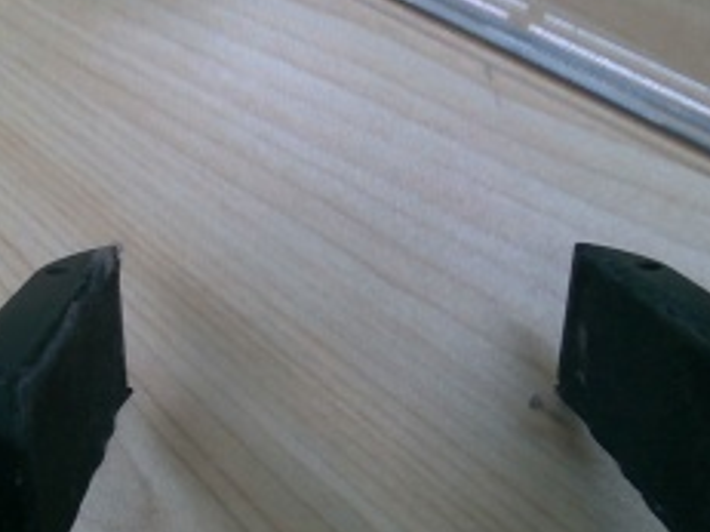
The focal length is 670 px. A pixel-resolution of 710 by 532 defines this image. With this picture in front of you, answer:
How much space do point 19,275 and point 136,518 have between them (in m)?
0.05

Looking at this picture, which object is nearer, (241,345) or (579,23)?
(241,345)

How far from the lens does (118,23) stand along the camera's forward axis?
141 millimetres

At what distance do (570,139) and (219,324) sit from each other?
74 millimetres

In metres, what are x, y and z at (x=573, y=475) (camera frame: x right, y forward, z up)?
(0.033, 0.108, -0.032)

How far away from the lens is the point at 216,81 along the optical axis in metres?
0.14

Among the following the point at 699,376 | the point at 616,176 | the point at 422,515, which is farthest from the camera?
the point at 616,176

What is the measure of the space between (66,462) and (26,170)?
3.13 inches

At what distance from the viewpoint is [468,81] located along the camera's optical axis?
134 millimetres

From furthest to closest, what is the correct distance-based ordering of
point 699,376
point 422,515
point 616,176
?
1. point 616,176
2. point 422,515
3. point 699,376

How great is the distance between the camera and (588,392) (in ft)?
0.30

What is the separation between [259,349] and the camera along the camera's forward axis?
0.12m

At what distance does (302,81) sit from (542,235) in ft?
0.18

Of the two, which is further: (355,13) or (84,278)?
(355,13)

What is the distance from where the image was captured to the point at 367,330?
0.382 feet

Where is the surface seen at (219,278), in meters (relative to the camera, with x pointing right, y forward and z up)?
(-0.025, 0.120, -0.002)

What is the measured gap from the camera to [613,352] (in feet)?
0.28

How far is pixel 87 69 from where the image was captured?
5.39 inches

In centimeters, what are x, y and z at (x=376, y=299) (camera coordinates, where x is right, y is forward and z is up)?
(0.3, 11.8, -0.6)

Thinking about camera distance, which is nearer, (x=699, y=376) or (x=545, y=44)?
(x=699, y=376)

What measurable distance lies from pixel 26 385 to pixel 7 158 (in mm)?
87

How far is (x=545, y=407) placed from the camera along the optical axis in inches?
4.40
